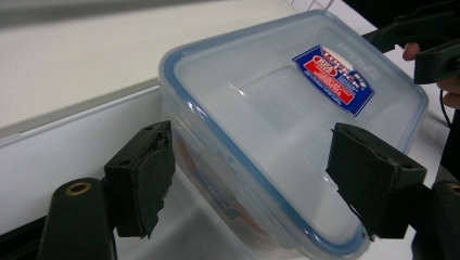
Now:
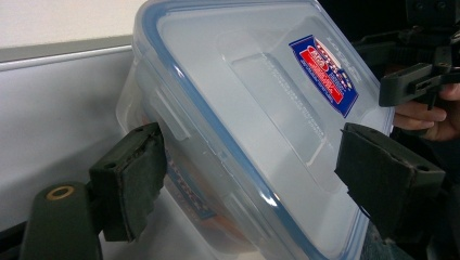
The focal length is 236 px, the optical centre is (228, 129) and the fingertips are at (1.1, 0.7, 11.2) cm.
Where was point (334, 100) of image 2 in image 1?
[343, 101]
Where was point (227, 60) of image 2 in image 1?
[235, 87]
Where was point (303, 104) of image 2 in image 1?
[306, 110]
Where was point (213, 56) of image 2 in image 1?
[222, 86]
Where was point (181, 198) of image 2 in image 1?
[213, 202]
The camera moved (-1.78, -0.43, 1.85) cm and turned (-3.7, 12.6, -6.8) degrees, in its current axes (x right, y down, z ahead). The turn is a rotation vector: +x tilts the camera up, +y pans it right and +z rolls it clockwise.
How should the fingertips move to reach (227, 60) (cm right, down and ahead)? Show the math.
Match in image 1: (235, 87)
Lens distortion: small
With the camera's turn undone = (235, 87) rotated by (3.7, -12.6, 6.8) degrees = (188, 68)
Disparity in x = 188 − 227 = -39 px
Pixels from centre = 188 − 228 = -40 px
Depth = (focal length × move right − pixels from centre × move ahead) ÷ disparity = (236 × (-1.78) − (-40) × 1.85) ÷ (-39) = (-420.08 − (-74)) ÷ (-39) = -346.08 ÷ (-39) = 8.9 cm
Right of the camera = (x − centre x) × depth ÷ focal length = (227 − 228) × 8.9 ÷ 236 = 0.0 cm
Down from the camera = (y − centre y) × depth ÷ focal length = (60 − 129) × 8.9 ÷ 236 = -2.6 cm
Offset = (right, down, depth) − fingertips = (0.0, -2.6, 8.9) − (1.1, 0.7, 11.2) = (-1.1, -3.3, -2.3) cm
Between the fingers? no
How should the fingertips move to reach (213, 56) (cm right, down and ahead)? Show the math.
Match in image 1: (222, 86)
Lens distortion: small
With the camera's turn undone = (222, 86) rotated by (3.7, -12.6, 6.8) degrees = (175, 65)
Disparity in x = 175 − 213 = -38 px
Pixels from centre = 175 − 228 = -53 px
Depth = (focal length × move right − pixels from centre × move ahead) ÷ disparity = (236 × (-1.78) − (-53) × 1.85) ÷ (-38) = (-420.08 − (-98.05)) ÷ (-38) = -322.03 ÷ (-38) = 8.5 cm
Right of the camera = (x − centre x) × depth ÷ focal length = (213 − 228) × 8.5 ÷ 236 = -0.5 cm
Down from the camera = (y − centre y) × depth ÷ focal length = (56 − 129) × 8.5 ÷ 236 = -2.6 cm
Offset = (right, down, depth) − fingertips = (-0.5, -2.6, 8.5) − (1.1, 0.7, 11.2) = (-1.6, -3.3, -2.7) cm
Between the fingers? no
